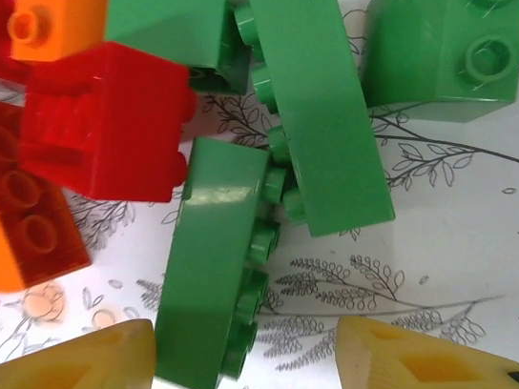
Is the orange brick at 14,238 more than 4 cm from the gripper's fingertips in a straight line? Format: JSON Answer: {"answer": true}
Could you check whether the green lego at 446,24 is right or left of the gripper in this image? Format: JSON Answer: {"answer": "right"}
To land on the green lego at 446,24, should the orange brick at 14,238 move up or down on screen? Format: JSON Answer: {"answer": "up"}
